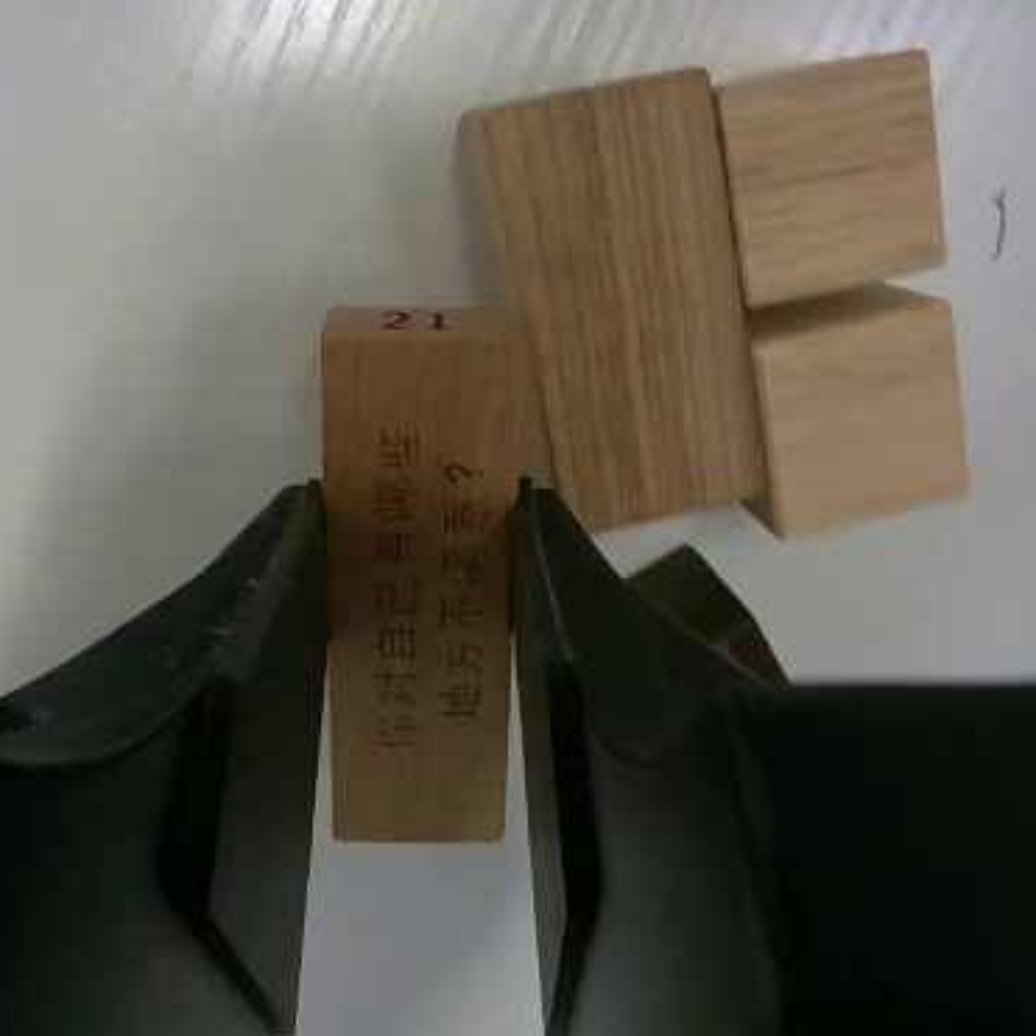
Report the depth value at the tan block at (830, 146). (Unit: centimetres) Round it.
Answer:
14 centimetres.
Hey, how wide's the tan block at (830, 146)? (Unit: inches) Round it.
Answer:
1 inch.
